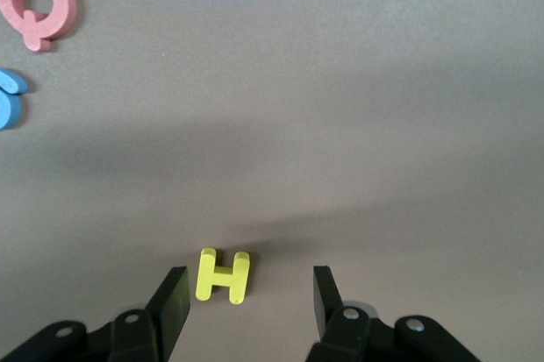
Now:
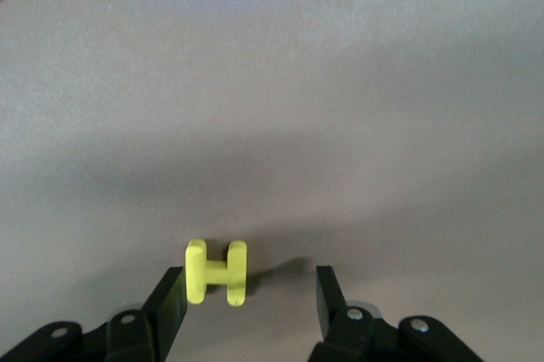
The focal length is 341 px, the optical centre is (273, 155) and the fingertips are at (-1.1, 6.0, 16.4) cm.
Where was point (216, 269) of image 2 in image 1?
[221, 273]
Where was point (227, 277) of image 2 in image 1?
[231, 280]
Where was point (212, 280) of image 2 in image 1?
[217, 282]
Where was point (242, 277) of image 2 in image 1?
[244, 280]
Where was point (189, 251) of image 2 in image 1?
[201, 257]
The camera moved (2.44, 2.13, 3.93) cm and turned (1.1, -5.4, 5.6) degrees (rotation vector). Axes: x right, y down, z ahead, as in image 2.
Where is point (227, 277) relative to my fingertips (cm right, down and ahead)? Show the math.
Match in image 1: (231, 280)
Lens distortion: small
Without the rotation = (231, 280) rotated by (-1.1, 5.4, -5.6) degrees = (276, 289)
Disparity in x = 276 - 227 = 49 px
Pixels from centre = 276 - 273 = 3 px
Depth = (focal length × move right - pixels from centre × move ahead) / disparity = (341 × 2.44 - 3 × 3.93) / 49 = (832.04 - 11.79) / 49 = 820.25 / 49 = 16.7 cm
Right of the camera = (x - centre x) × depth / focal length = (227 - 273) × 16.7 / 341 = -2.3 cm
Down from the camera = (y - centre y) × depth / focal length = (277 - 155) × 16.7 / 341 = 6.0 cm
From the fingertips = (right, down, depth) - fingertips = (-2.3, 6.0, 16.7) - (-1.1, 6.0, 16.4) = (-1.2, 0.0, 0.3) cm
Is that point where the fingertips would close? yes
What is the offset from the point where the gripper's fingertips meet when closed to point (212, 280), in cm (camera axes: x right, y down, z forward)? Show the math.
Match in image 1: (217, 282)
Lens distortion: small
Without the rotation = (217, 282) rotated by (-1.1, 5.4, -5.6) degrees = (262, 292)
Disparity in x = 262 - 212 = 50 px
Pixels from centre = 262 - 273 = -11 px
Depth = (focal length × move right - pixels from centre × move ahead) / disparity = (341 × 2.44 - (-11) × 3.93) / 50 = (832.04 - (-43.23)) / 50 = 875.27 / 50 = 17.5 cm
Right of the camera = (x - centre x) × depth / focal length = (212 - 273) × 17.5 / 341 = -3.1 cm
Down from the camera = (y - centre y) × depth / focal length = (280 - 155) × 17.5 / 341 = 6.4 cm
From the fingertips = (right, down, depth) - fingertips = (-3.1, 6.4, 17.5) - (-1.1, 6.0, 16.4) = (-2.0, 0.4, 1.1) cm
Is that point where the fingertips would close? maybe
